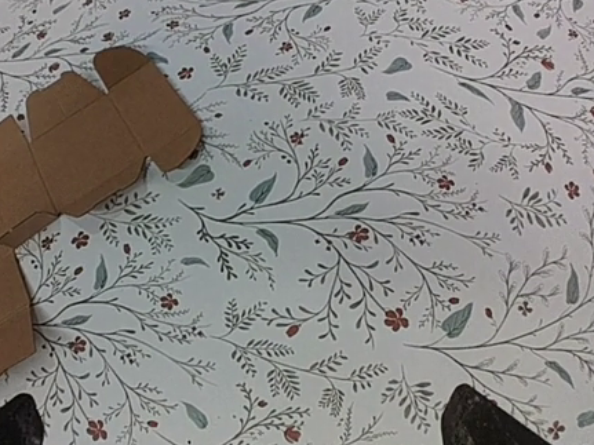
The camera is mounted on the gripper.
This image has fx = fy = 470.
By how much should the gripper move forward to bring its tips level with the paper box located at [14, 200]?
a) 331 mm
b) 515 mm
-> a)
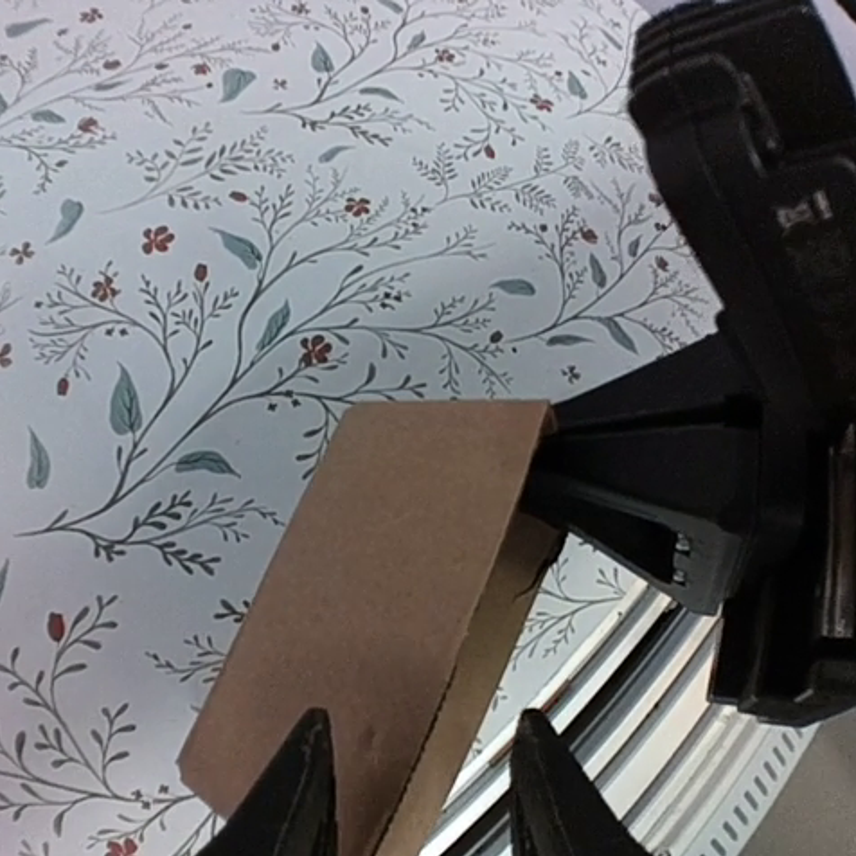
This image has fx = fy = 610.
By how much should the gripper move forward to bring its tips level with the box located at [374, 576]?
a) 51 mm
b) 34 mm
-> b)
